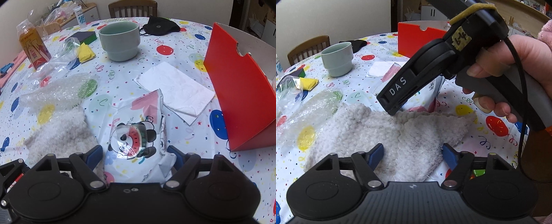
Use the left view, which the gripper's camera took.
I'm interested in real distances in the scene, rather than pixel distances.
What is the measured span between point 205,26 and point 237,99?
461 millimetres

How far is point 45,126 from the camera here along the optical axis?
0.600ft

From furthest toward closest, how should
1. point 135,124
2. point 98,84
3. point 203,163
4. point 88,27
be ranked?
point 88,27 > point 98,84 > point 135,124 > point 203,163

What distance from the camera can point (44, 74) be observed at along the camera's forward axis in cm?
27.5

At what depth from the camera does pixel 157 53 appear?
0.27 meters

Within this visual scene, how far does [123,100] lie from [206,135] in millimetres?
139

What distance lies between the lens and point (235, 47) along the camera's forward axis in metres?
0.12

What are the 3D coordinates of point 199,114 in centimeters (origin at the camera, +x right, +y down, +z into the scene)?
(9.9, -0.5, 18.1)

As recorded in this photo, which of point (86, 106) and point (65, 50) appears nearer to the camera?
point (86, 106)

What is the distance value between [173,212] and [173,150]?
82 millimetres

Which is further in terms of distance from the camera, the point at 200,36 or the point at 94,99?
the point at 200,36

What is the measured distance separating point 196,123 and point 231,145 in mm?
65

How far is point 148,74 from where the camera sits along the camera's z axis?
0.23 meters

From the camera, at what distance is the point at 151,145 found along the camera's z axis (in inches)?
4.78

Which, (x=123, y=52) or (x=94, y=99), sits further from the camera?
(x=123, y=52)

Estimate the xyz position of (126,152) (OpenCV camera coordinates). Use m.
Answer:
(-0.009, 0.035, 0.124)

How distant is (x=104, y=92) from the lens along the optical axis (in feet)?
0.72

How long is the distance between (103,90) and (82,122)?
78 millimetres

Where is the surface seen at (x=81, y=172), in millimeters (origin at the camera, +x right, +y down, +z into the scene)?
(-31, 32, 65)

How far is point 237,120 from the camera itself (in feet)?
0.44

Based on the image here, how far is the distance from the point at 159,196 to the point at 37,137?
22.1cm

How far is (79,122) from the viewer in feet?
0.56

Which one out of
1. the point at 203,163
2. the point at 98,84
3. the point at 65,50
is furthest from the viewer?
the point at 65,50
